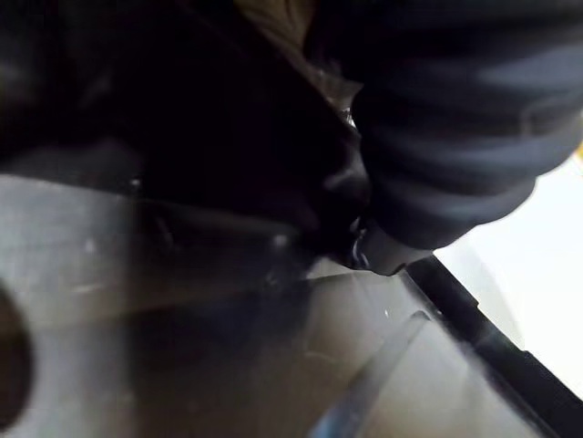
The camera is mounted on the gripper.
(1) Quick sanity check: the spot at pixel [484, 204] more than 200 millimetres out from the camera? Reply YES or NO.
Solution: NO.
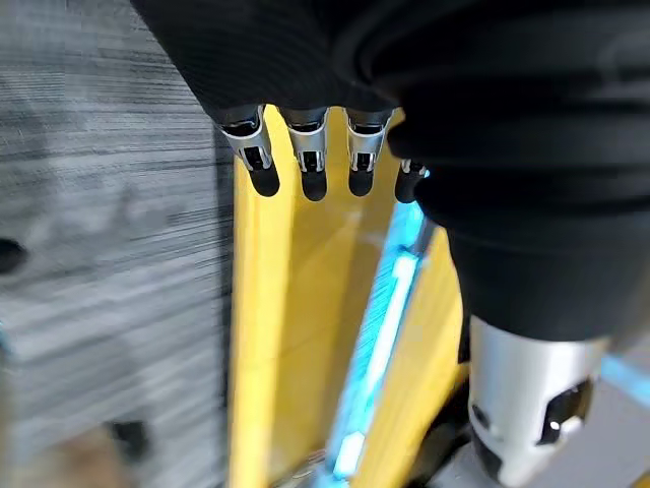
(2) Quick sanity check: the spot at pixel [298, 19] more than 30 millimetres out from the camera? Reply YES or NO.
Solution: YES.
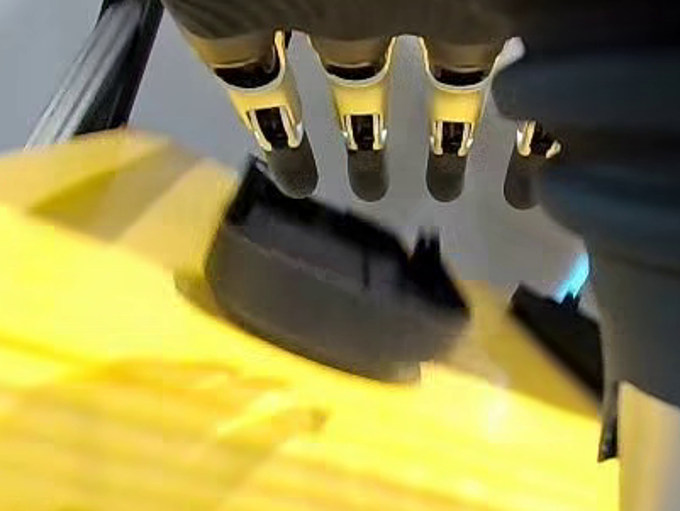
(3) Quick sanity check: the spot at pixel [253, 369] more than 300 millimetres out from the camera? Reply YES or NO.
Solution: NO.
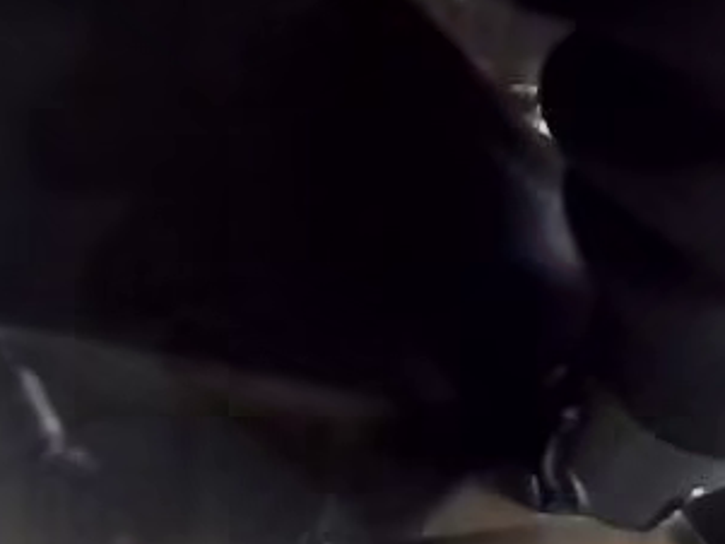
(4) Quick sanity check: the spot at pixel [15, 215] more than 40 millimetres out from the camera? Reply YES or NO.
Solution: YES.
